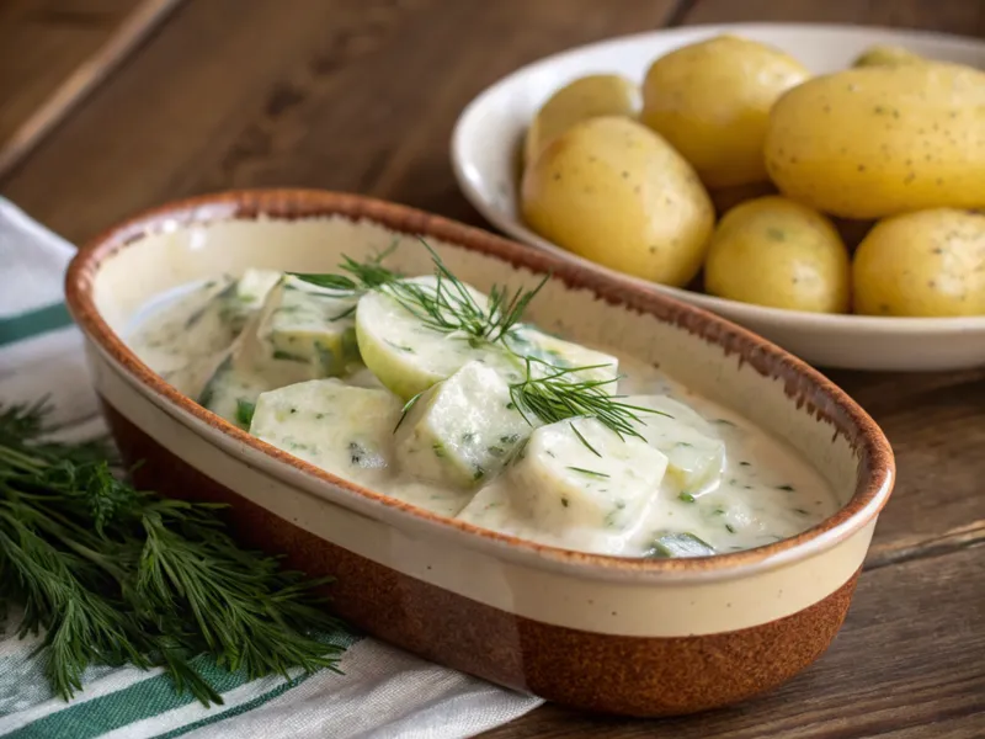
> Please determine how far apart the dill sprig seen at (434, 298) and the boiled potato seen at (619, 201) are.
Roughly 0.092 meters
> Tell me if the dill sprig seen at (434, 298) is beyond 0.3 meters from the camera. Answer yes or no.
Yes
> Tell which is farther away: the boiled potato seen at (619, 201) or the terracotta base of dish seen at (504, 631).
The boiled potato
